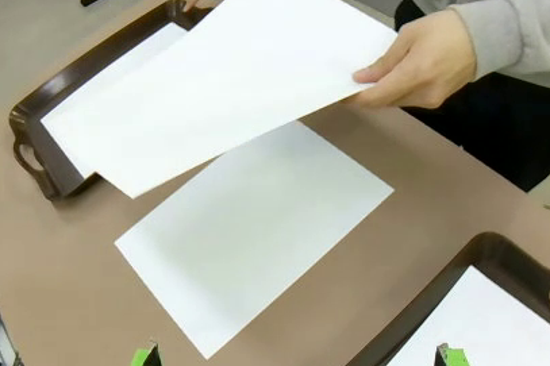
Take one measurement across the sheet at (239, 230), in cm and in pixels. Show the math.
Real size ≈ 29.0 cm
Edges: (160, 301), (333, 147)
Size in pixels = √((333 − 160)² + (301 − 147)²) = 232 px
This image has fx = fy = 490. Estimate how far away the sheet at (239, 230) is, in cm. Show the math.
Distance = focal length × real size ÷ size in pixels = 490 × 29.0 ÷ 232 = 61.2 cm
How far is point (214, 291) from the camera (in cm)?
54.7
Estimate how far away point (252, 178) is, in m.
0.62
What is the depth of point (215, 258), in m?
0.57
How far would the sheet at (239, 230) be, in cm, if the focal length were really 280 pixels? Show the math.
Distance = focal length × real size ÷ size in pixels = 280 × 29.0 ÷ 232 = 35.0 cm
